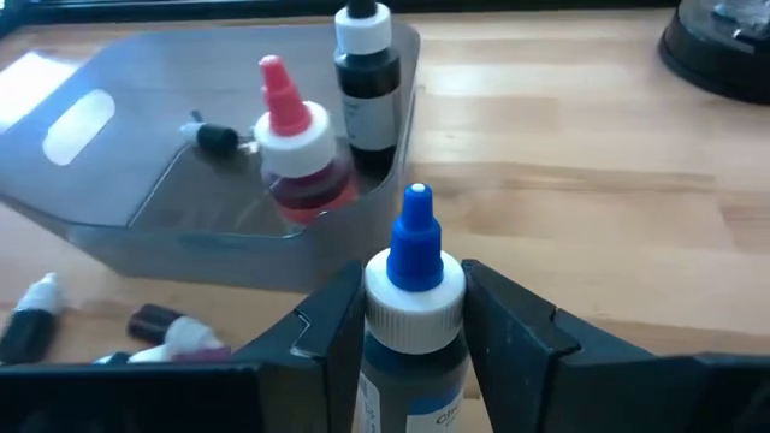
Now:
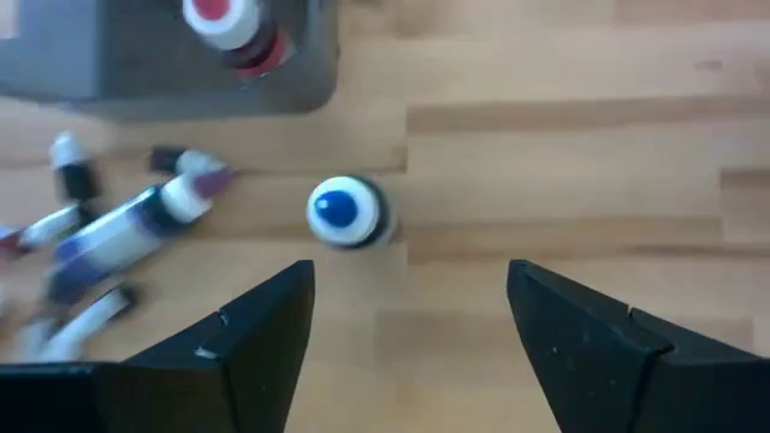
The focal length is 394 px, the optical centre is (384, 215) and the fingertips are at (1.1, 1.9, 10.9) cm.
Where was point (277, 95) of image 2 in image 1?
[322, 250]
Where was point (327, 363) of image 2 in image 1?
out of view
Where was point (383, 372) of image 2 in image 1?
out of view
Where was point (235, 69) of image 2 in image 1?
[285, 209]
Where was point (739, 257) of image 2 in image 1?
out of view
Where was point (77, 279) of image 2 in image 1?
out of view
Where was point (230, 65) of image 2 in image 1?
[280, 203]
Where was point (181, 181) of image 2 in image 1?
[163, 350]
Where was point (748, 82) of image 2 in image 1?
out of view
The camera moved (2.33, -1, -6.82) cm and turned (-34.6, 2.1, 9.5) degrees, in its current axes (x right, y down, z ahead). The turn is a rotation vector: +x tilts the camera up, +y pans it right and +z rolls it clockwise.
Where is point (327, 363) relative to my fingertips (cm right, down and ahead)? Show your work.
Match in image 1: out of view, so can't triangulate
Depth: about 25.3 cm
Right of the camera = (x - centre x) * depth / focal length = (327 - 384) * 25.3 / 394 = -3.7 cm
Down from the camera = (y - centre y) * depth / focal length = (363 - 215) * 25.3 / 394 = 9.5 cm
From the fingertips = (right, down, depth) - fingertips = (-3.7, 9.5, 25.3) - (1.1, 1.9, 10.9) = (-4.8, 7.6, 14.4) cm
Between the fingers? no
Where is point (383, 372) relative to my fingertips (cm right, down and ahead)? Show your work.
Match in image 1: out of view, so can't triangulate
Depth: about 24.9 cm
Right of the camera = (x - centre x) * depth / focal length = (383 - 384) * 24.9 / 394 = -0.1 cm
Down from the camera = (y - centre y) * depth / focal length = (372 - 215) * 24.9 / 394 = 9.9 cm
From the fingertips = (right, down, depth) - fingertips = (-0.1, 9.9, 24.9) - (1.1, 1.9, 10.9) = (-1.2, 8.0, 14.0) cm
Between the fingers? no
